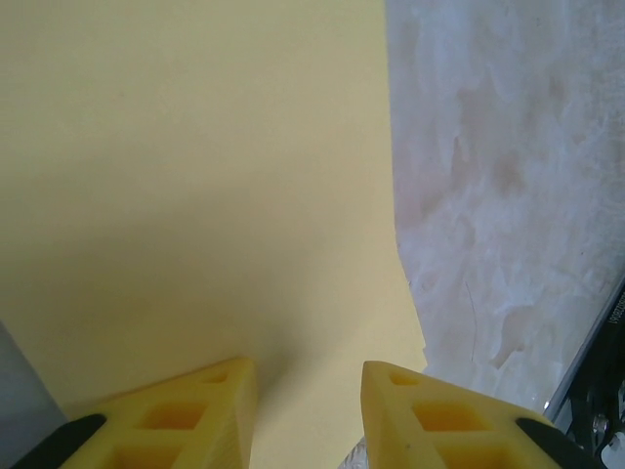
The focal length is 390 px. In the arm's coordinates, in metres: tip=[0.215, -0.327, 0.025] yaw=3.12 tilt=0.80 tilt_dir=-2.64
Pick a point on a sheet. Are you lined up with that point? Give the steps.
Sheet: at (195, 195)
Going straight down, the gripper lands at: (282, 363)
Gap right in the image ≈ -0.023 m
Gap up in the image ≈ 0.045 m
Image right, in the arm's axes = (cos(yaw), sin(yaw)) = (cos(3.12), sin(3.12)) = (-1.000, 0.022)
Image up, in the arm's axes = (-sin(yaw), cos(yaw)) = (-0.022, -1.000)
Move = gap right × image right + gap up × image up = -0.023 × (-1.000, 0.022) + 0.045 × (-0.022, -1.000) = (0.022, -0.046) m
Target = tip + move = (0.215, -0.327) + (0.022, -0.046) = (0.237, -0.373) m
Length of the move = √(0.022² + (-0.046)²) = 0.051 m
Lined up (within 0.02 m)? 0.051 ≥ 0.02, so no
